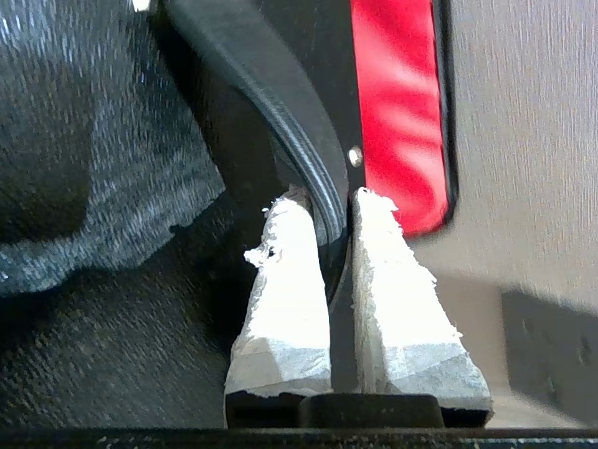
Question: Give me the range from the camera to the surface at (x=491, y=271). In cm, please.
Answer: 37.1

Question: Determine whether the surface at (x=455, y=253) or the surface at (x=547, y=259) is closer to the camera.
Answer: surface at (x=547, y=259)

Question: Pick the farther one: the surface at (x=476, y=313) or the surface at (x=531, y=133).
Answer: surface at (x=476, y=313)

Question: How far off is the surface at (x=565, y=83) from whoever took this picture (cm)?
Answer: 24.2

